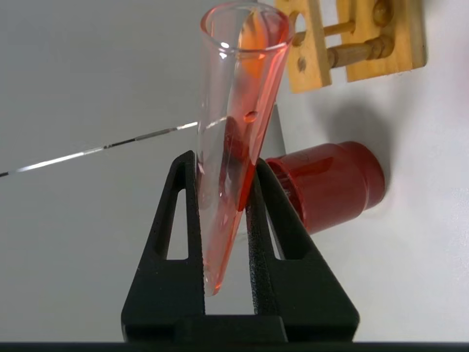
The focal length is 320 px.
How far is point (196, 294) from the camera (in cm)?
7.3
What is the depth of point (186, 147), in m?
0.421
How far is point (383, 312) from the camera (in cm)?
34.3
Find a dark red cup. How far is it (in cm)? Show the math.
Position in the image: (330, 174)
Edges: (317, 146), (345, 221)
Apparent size = sqrt((345 - 317)^2 + (221 - 146)^2) = 80 px
Real size: about 7.3 cm
Depth = focal length * real size / apparent size = 320 * 7.3 / 80 = 29.2 cm
